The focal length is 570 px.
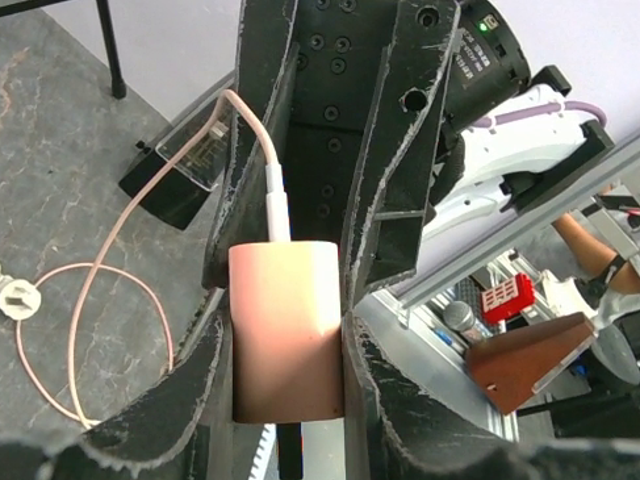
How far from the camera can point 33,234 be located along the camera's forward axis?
1.709ft

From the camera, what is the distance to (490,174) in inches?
18.03

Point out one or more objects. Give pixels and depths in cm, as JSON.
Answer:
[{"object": "pink block-shaped plastic charger plug", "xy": [285, 329], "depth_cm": 13.0}]

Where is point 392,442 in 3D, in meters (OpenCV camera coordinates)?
(0.008, 0.024, 0.066)

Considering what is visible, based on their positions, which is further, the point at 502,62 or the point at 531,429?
the point at 531,429

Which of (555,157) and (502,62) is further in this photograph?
(555,157)

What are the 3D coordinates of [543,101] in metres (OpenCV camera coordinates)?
(0.182, -0.113, 0.473)

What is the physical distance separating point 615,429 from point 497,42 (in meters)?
3.202

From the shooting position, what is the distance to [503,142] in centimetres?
43.1

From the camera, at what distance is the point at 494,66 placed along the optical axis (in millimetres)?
287

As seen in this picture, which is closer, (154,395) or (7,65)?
(154,395)

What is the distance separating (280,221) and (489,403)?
90.1 centimetres

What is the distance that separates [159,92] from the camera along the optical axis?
2.585ft

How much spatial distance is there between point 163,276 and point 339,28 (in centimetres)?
44.6

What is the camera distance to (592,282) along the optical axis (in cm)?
146.6

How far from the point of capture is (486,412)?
0.935 meters

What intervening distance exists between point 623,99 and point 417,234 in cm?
64.1

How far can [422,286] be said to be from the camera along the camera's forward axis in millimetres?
933
